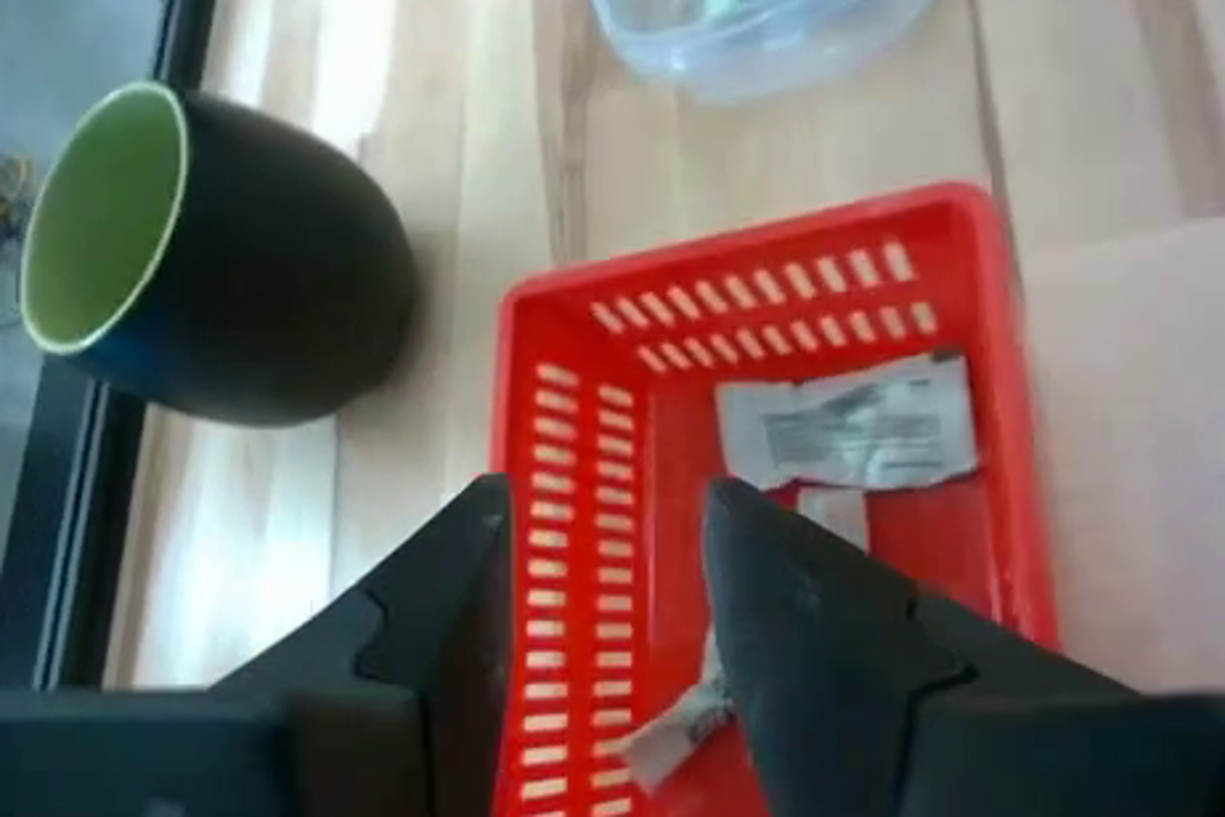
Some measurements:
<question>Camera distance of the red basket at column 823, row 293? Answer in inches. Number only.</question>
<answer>7.6</answer>
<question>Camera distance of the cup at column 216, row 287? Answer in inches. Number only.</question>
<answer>9.3</answer>
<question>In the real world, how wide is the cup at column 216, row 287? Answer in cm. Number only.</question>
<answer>12.4</answer>
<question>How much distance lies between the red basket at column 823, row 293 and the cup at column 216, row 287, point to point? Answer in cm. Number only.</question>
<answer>15.9</answer>
